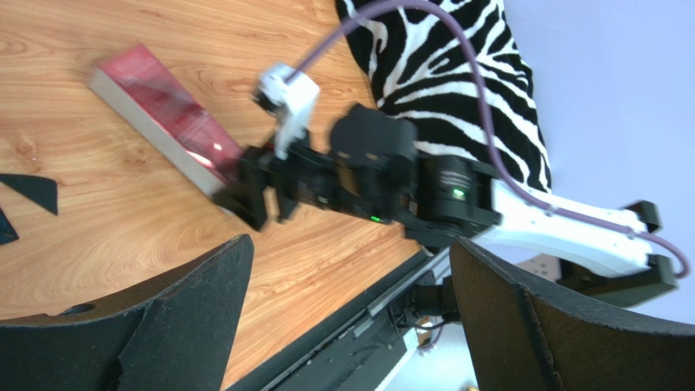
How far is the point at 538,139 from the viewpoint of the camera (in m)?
0.75

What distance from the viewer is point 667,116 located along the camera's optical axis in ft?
2.24

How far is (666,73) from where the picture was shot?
2.206ft

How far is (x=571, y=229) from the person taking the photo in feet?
1.10

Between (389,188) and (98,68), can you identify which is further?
(98,68)

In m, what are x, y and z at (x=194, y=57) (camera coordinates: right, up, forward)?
(-0.200, 0.180, 0.444)

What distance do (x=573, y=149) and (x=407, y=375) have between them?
60.2cm

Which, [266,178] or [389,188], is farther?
[266,178]

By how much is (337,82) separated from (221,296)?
619 mm

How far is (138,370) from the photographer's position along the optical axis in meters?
0.07

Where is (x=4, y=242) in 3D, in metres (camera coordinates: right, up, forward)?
(-0.277, -0.035, 0.278)

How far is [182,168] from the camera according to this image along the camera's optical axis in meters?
0.40

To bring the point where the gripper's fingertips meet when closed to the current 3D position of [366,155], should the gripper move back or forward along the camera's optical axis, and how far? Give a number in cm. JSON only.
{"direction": "forward", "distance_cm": 11.4}

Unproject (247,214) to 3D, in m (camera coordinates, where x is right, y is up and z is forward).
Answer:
(-0.116, -0.017, 0.389)

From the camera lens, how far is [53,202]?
0.31m

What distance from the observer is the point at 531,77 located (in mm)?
787

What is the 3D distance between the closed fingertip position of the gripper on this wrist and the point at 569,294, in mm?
83

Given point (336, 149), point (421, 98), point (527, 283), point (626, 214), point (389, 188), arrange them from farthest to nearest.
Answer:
1. point (421, 98)
2. point (626, 214)
3. point (389, 188)
4. point (336, 149)
5. point (527, 283)

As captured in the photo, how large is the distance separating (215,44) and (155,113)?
0.565 ft

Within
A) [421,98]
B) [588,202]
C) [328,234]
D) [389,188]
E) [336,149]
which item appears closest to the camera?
[336,149]

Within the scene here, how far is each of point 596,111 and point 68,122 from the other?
0.90 metres

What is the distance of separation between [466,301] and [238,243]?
0.281 ft

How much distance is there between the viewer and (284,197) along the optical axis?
36.2cm

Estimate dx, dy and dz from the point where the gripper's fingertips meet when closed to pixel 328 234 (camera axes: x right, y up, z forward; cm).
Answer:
(-3.8, -3.9, 42.9)

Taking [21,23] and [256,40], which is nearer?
[21,23]

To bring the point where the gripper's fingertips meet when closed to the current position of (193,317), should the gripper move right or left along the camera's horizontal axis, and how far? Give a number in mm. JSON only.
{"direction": "left", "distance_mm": 42}

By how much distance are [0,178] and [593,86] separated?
943 millimetres
